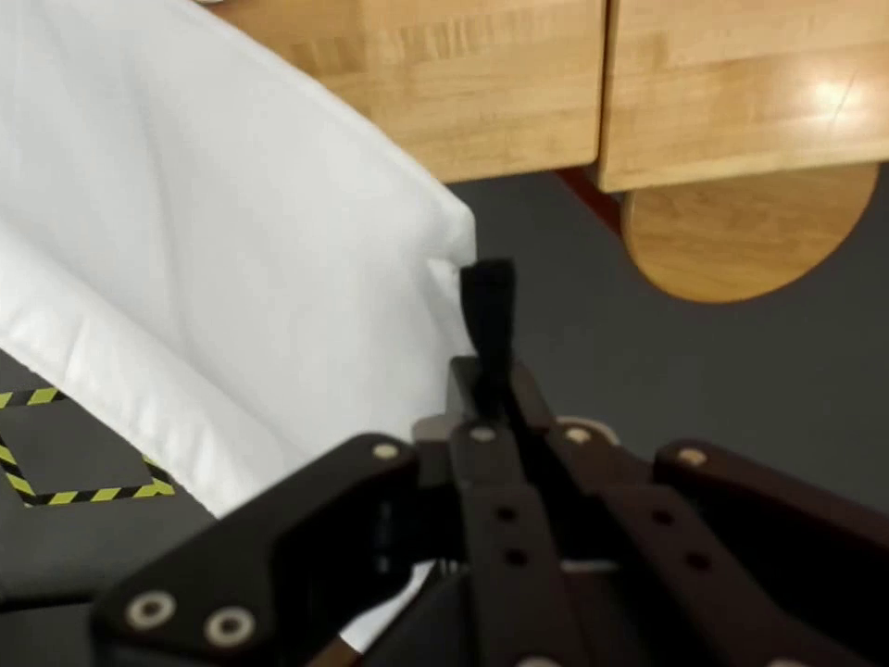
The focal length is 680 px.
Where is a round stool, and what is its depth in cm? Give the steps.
Pixel: (742, 245)
Edges: (628, 253), (855, 225)
Span in the image = sqrt((855 - 628)^2 + (253 - 225)^2) = 229 px
True span ≈ 31.3 cm
Distance from the camera = focal length * true span / span in the image = 680 * 31.3 / 229 = 92.9 cm
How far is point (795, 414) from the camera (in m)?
1.937
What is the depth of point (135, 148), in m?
0.196
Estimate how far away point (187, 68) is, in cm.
18.5
